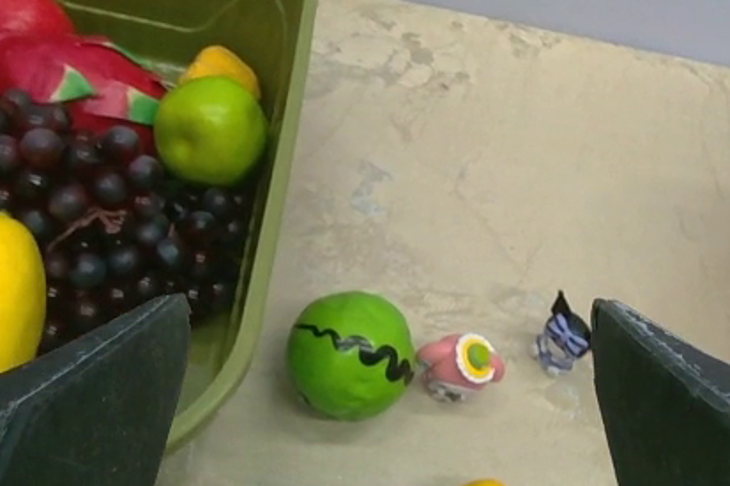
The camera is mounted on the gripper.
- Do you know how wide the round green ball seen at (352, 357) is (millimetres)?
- That'd be about 78 mm.
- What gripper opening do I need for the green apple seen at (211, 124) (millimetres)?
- roughly 69 mm
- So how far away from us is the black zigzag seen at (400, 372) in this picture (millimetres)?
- I'd say 421 mm.
